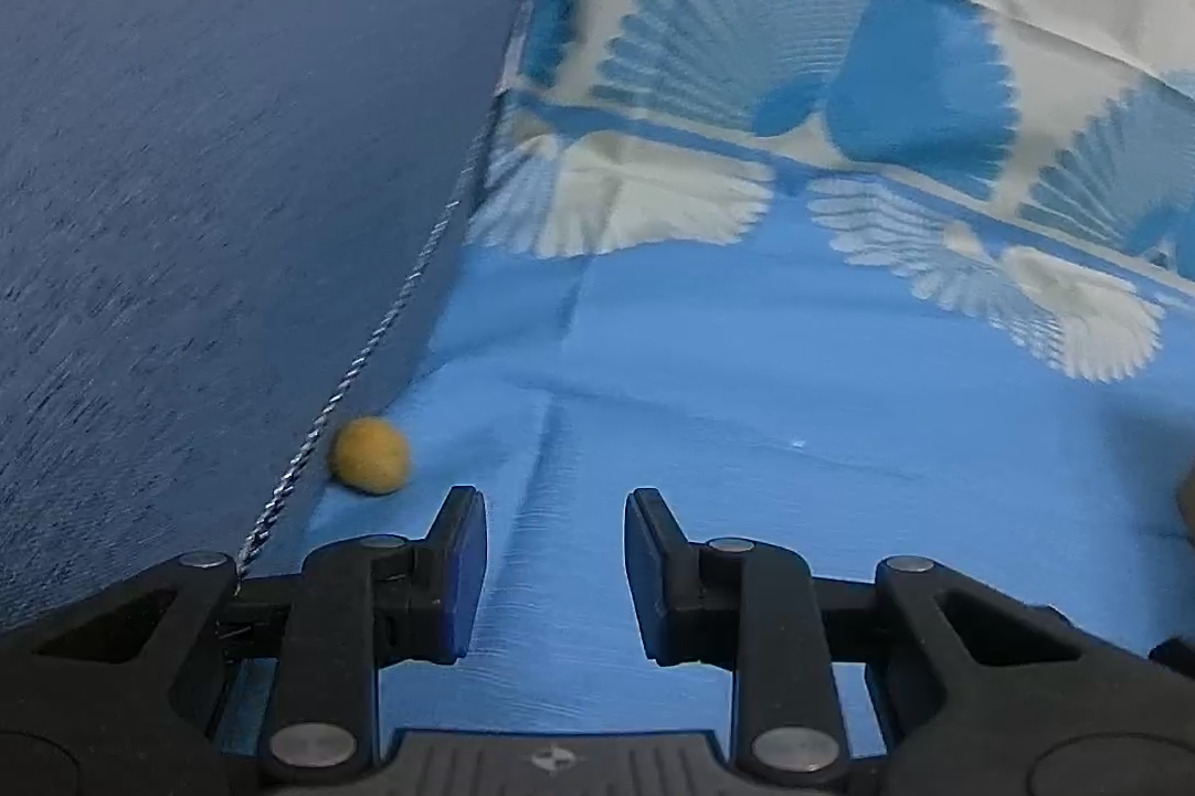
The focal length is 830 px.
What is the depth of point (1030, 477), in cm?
33.2
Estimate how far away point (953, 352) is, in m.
0.394
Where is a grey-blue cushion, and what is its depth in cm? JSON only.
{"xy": [57, 215], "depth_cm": 12.9}
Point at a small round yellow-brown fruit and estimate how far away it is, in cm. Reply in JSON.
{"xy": [370, 455], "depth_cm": 27.2}
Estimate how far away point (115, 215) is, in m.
0.140
